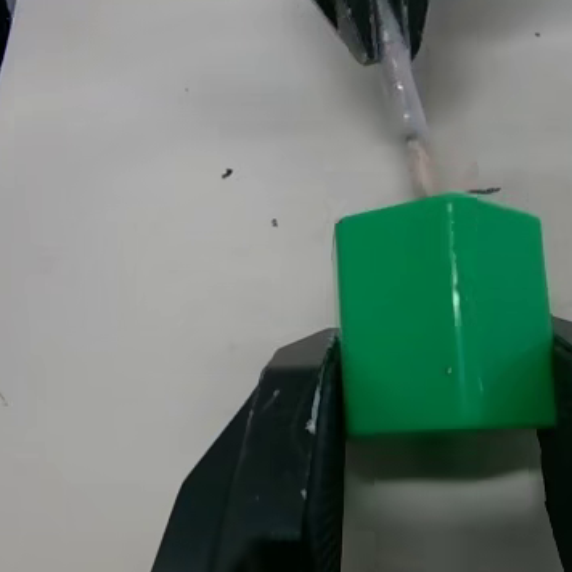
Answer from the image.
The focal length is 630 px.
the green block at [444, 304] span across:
3 cm
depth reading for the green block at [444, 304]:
8 cm
